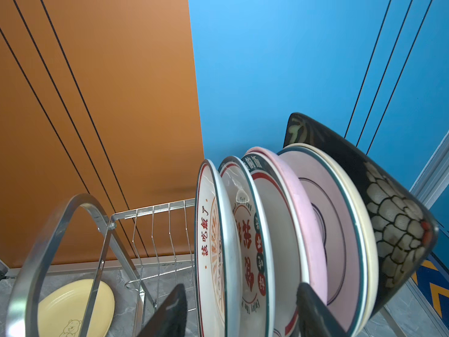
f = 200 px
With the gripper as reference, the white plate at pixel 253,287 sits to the right.
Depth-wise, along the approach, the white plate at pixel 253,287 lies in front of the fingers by 6.6cm.
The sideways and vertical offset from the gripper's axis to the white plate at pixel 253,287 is 1.3cm right and 8.7cm down.
